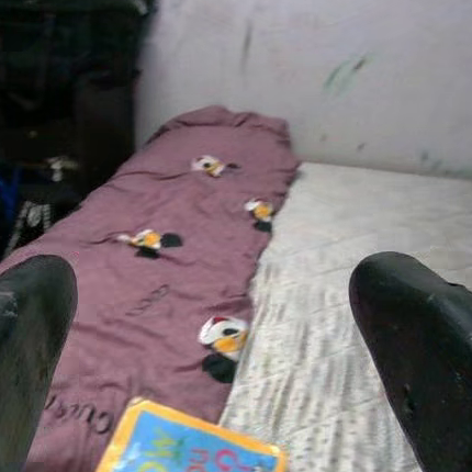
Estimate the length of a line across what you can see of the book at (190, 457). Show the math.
True span: about 19.6 cm
Endpoints: (102, 457), (285, 457)
Span in the image = 285 - 102 = 183 px
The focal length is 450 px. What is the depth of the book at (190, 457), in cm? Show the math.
Distance = focal length * true span / span in the image = 450 * 19.6 / 183 = 48.2 cm
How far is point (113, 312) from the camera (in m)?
0.717
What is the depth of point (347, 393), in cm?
59.3
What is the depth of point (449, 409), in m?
0.067
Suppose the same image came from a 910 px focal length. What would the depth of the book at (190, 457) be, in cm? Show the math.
Distance = focal length * true span / span in the image = 910 * 19.6 / 183 = 97.5 cm
